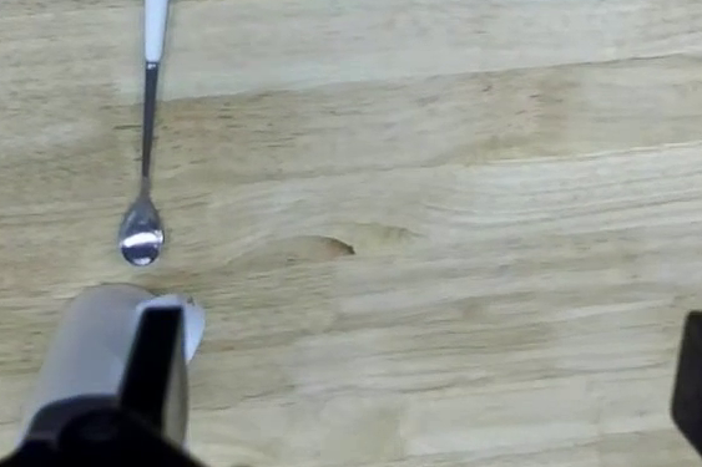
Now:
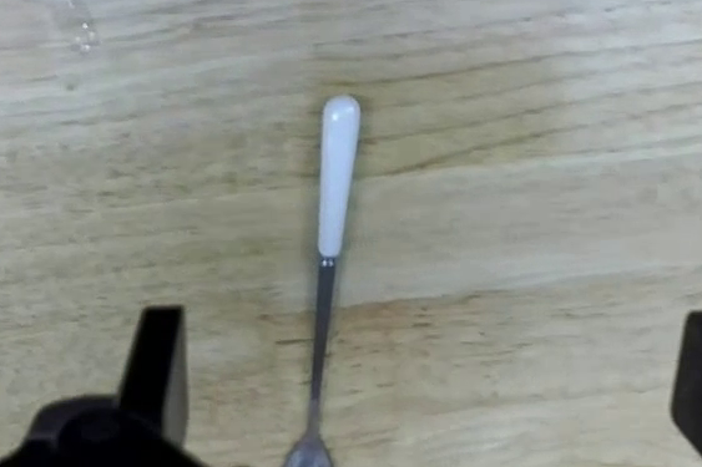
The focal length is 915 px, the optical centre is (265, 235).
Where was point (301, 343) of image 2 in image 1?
[134, 128]
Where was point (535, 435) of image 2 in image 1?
[310, 202]
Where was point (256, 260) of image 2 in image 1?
[99, 63]
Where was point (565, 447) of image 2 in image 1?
[332, 211]
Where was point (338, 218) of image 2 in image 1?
[159, 32]
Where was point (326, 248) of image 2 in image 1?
[150, 55]
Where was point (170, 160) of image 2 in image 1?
out of view
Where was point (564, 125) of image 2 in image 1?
out of view
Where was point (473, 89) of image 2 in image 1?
out of view
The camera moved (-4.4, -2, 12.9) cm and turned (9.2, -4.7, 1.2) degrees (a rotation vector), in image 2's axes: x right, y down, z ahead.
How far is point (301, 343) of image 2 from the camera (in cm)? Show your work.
In image 1: (134, 128)
Lens distortion: small
With the camera's turn undone = (134, 128) rotated by (-9.2, 4.7, -1.2) degrees = (210, 278)
Disparity in x = 210 - 301 = -91 px
Pixels from centre = 210 - 265 = -55 px
Depth = (focal length * move right - pixels from centre * move ahead) / disparity = (915 * (-4.4) - (-55) * 12.9) / (-91) = (-4026 - (-709.5)) / (-91) = -3316.5 / (-91) = 36.4 cm
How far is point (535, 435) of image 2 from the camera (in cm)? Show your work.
In image 1: (310, 202)
Lens distortion: small
With the camera's turn undone = (310, 202) rotated by (-9.2, 4.7, -1.2) degrees = (387, 348)
Disparity in x = 387 - 535 = -148 px
Pixels from centre = 387 - 265 = 122 px
Depth = (focal length * move right - pixels from centre * move ahead) / disparity = (915 * (-4.4) - 122 * 12.9) / (-148) = (-4026 - 1573.8) / (-148) = -5599.8 / (-148) = 37.8 cm
